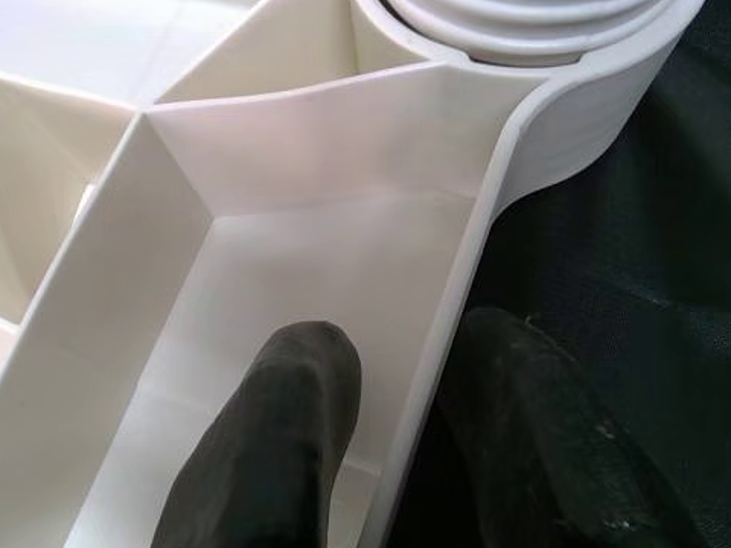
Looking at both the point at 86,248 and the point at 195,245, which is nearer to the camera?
the point at 86,248

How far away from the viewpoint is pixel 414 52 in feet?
0.301

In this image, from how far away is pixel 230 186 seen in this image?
0.128 metres

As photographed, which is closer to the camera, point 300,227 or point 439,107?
point 439,107

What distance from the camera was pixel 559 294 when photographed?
0.119 m

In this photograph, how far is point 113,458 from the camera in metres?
0.123

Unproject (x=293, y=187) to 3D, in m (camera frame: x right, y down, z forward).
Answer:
(-0.015, -0.018, 0.130)

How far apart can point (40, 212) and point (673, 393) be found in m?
0.124

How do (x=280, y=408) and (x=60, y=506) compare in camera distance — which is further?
(x=60, y=506)

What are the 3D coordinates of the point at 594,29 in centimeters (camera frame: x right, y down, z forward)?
(3.0, -3.3, 8.5)

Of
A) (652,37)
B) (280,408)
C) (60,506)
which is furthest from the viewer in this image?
(60,506)

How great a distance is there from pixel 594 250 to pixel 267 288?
0.218 ft

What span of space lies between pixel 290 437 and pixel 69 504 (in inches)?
3.04

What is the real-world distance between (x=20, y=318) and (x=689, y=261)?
0.119m

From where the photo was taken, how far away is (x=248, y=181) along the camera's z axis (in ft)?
0.413

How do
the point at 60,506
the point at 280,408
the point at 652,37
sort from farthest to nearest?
the point at 60,506, the point at 652,37, the point at 280,408

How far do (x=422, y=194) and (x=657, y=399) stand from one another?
59 millimetres

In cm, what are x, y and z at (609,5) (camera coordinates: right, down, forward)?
(3.1, -3.4, 8.1)

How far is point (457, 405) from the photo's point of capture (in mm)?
93

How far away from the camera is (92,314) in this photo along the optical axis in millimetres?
109

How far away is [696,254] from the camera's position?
11.8 centimetres

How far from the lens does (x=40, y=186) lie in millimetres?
124

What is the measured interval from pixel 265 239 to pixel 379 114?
47mm
